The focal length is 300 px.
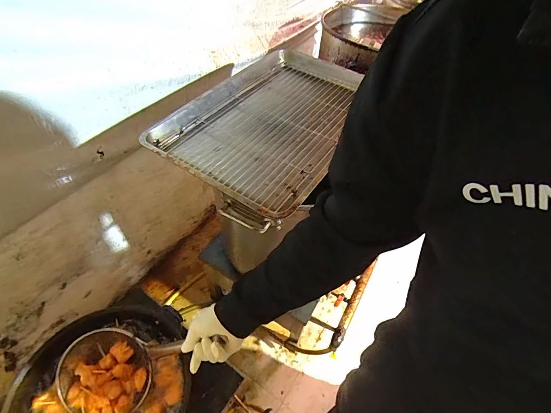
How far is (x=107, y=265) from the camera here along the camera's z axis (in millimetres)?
1186

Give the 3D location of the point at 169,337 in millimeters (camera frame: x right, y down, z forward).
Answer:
(-286, 354, 814)

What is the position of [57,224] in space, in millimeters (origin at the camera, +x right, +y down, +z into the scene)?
(-661, 55, 918)

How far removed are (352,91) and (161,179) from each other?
782 millimetres

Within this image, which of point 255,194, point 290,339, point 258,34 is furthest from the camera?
point 258,34

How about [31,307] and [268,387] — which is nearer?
[31,307]

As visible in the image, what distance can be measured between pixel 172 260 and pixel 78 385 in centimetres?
78.4

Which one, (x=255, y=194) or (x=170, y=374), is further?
(x=170, y=374)

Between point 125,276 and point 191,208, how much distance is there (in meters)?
0.414

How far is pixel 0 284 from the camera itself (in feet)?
2.796

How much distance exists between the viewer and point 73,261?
3.395 feet

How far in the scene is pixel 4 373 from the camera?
3.276 ft

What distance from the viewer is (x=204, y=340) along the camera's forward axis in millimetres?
528

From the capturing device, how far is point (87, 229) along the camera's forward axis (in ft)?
3.384

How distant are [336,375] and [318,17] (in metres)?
1.740

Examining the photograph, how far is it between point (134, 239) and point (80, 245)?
0.229m

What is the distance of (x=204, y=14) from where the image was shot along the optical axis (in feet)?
3.343

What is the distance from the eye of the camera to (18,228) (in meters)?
0.814

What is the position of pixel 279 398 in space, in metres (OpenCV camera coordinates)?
(0.016, 0.724, 1.137)

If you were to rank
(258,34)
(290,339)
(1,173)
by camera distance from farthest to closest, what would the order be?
(258,34)
(290,339)
(1,173)

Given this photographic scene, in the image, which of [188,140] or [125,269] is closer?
[188,140]

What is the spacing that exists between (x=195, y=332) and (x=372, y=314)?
3.055ft

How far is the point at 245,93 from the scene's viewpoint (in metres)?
0.857
